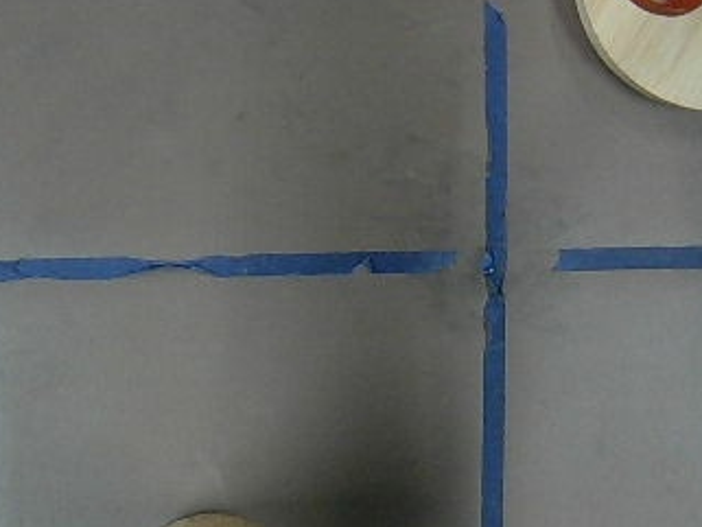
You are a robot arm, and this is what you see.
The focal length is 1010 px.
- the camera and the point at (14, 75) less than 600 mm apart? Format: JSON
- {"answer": true}
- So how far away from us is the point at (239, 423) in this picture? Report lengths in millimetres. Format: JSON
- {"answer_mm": 454}
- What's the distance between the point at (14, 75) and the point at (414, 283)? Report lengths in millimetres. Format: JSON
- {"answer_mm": 199}
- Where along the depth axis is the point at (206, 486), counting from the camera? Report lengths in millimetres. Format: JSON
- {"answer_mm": 454}
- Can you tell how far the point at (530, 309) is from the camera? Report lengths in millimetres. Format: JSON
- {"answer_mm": 469}
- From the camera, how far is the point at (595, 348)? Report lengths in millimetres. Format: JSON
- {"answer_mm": 474}
